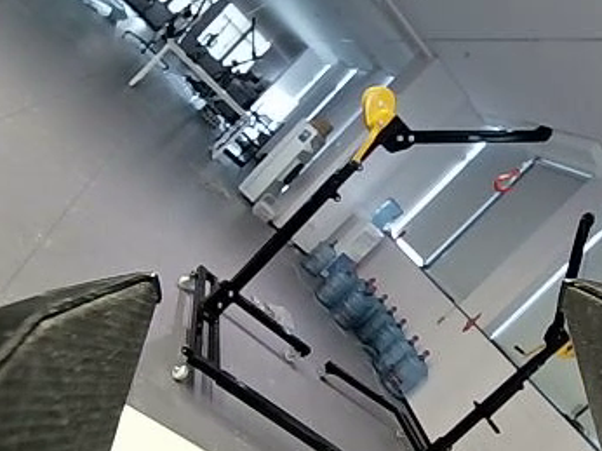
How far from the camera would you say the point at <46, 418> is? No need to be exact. ~3 inches
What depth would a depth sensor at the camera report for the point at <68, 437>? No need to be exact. ~3 inches
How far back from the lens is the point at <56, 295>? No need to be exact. ~3 inches
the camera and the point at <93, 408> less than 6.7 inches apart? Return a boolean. true
